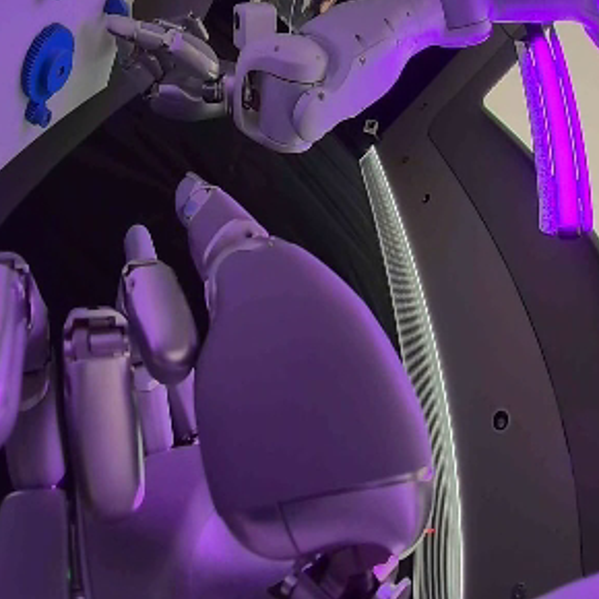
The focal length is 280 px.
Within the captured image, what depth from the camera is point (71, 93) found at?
20.0cm

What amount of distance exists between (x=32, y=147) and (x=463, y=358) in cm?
176.6

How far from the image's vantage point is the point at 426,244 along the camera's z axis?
6.438 ft

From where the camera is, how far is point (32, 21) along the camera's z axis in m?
0.093

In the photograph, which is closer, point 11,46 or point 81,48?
point 11,46

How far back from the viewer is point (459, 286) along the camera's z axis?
64.32 inches

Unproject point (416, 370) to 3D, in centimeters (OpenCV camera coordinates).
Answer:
(69.7, 33.0, 160.3)

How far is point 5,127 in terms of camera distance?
0.121 meters

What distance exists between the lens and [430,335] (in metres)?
1.641

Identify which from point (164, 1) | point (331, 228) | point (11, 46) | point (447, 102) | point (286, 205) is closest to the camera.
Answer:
point (11, 46)

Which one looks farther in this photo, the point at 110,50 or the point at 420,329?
the point at 420,329

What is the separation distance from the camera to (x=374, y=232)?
7.647 feet

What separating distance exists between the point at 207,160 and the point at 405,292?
1477 mm

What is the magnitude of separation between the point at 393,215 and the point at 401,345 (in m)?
1.006

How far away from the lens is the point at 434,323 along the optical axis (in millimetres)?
1656

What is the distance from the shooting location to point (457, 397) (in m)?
1.359

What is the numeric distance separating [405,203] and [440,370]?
123.9 centimetres

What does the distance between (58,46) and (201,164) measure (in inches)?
37.24

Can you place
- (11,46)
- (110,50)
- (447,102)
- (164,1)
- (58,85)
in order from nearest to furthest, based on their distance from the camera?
(11,46) → (58,85) → (110,50) → (164,1) → (447,102)

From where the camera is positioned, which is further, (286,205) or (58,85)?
(286,205)

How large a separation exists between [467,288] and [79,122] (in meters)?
1.868

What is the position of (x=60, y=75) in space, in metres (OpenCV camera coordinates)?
(-0.192, -0.158, 0.144)

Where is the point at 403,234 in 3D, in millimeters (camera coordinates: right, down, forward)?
(839, -395, 2170)
